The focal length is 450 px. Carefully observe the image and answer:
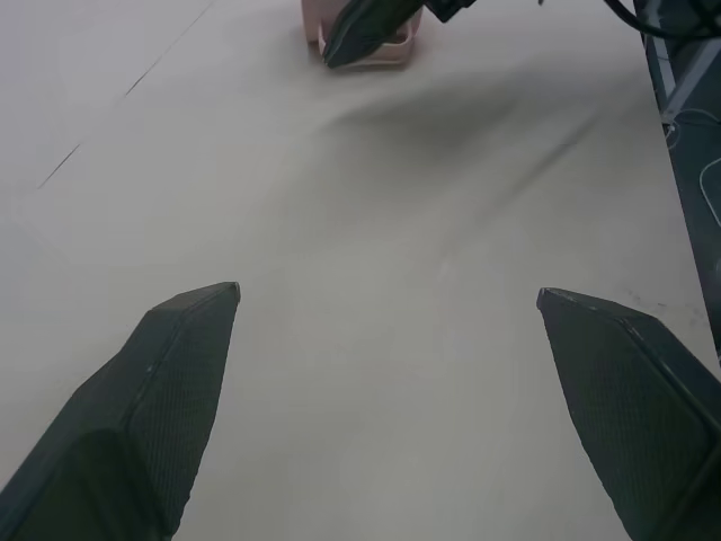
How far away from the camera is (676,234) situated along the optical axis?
0.238 meters

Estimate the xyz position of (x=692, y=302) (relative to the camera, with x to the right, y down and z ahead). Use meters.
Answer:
(0.161, 0.015, 0.212)

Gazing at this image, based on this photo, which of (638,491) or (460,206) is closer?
(638,491)

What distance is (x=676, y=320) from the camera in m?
0.207

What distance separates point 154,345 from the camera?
6.6cm

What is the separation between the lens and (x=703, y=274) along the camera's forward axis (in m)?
0.222

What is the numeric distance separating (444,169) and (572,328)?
201 millimetres

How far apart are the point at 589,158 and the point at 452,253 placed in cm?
12.1

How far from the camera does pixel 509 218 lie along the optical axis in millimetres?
248

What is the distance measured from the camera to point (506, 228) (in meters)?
0.244

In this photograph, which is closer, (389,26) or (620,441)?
(620,441)

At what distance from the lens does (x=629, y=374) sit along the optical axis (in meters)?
0.070

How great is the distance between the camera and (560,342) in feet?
0.303

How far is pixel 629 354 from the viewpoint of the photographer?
0.070 meters

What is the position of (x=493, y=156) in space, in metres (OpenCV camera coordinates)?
(0.084, -0.074, 0.281)

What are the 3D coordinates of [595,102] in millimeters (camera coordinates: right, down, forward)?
(165, -120, 310)

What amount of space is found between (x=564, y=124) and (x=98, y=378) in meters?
0.314

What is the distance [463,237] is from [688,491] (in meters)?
0.188

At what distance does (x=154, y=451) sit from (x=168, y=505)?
0.010 metres

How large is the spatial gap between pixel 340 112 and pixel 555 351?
261mm

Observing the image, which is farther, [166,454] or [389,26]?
[389,26]
